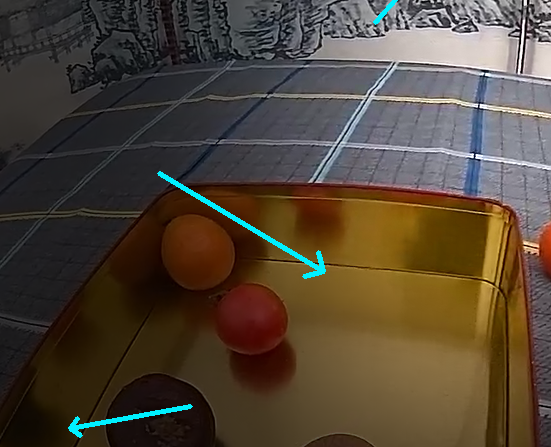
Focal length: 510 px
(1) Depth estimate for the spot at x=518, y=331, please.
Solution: roughly 163 mm
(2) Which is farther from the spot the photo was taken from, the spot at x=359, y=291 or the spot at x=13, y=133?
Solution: the spot at x=13, y=133
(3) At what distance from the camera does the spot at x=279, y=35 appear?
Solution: roughly 700 mm
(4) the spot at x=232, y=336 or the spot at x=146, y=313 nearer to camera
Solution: the spot at x=232, y=336
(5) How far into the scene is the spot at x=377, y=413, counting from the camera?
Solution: roughly 187 mm
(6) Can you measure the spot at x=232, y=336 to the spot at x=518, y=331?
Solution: roughly 114 mm
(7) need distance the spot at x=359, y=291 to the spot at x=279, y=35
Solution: roughly 548 mm
